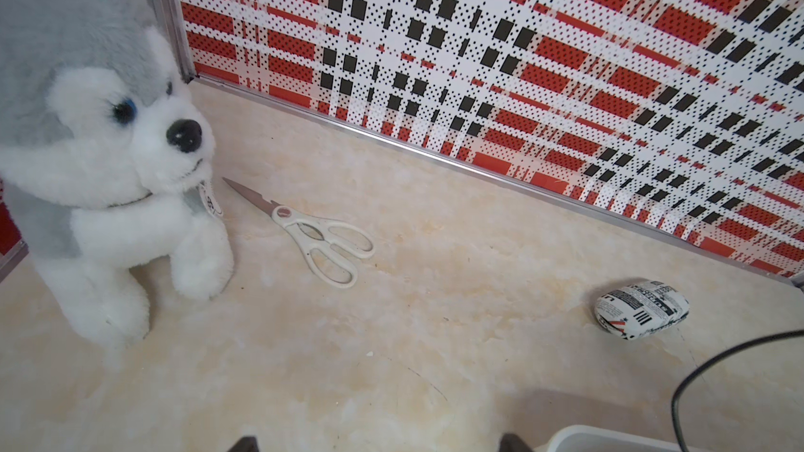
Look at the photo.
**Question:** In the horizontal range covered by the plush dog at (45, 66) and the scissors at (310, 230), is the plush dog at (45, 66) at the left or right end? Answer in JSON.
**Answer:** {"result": "left"}

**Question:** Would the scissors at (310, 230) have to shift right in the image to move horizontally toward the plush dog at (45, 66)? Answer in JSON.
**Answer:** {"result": "no"}

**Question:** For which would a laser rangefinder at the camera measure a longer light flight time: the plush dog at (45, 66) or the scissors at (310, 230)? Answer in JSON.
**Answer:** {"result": "the scissors"}

